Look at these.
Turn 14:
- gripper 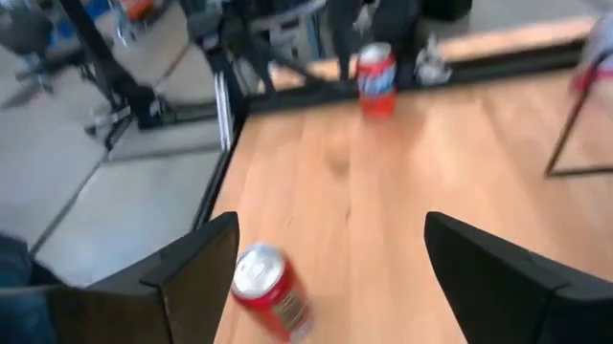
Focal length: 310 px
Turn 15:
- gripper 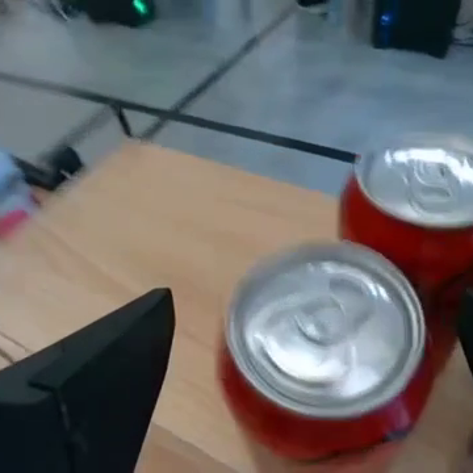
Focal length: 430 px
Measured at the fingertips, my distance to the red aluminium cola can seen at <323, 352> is 0.5 inches.
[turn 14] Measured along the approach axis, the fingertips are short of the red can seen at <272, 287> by 5.1 inches.
